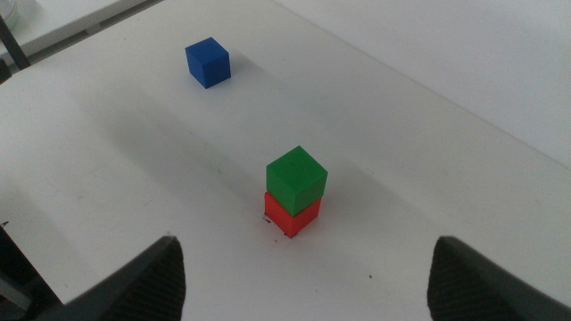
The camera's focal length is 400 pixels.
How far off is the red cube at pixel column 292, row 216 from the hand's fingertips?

Distance is 35.1 centimetres.

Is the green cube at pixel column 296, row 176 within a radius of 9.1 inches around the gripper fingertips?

nope

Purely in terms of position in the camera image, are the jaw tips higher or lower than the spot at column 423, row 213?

In the camera image, the jaw tips appear lower than the spot at column 423, row 213.

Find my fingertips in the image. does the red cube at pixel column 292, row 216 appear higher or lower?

In the image, the red cube at pixel column 292, row 216 appears higher than the fingertips.

